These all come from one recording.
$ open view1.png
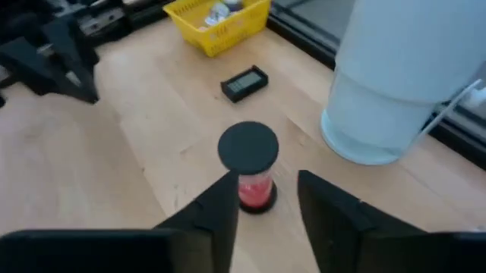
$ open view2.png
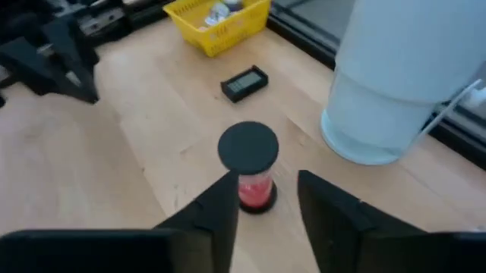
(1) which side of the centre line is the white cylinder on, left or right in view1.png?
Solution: Right.
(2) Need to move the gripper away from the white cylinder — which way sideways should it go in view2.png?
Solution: Left.
